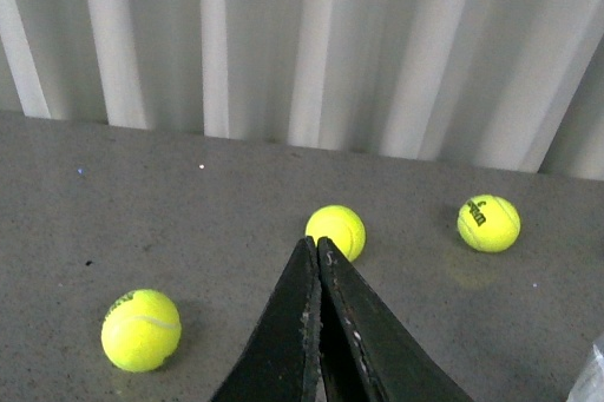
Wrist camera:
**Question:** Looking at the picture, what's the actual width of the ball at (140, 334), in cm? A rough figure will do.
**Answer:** Close to 7 centimeters.

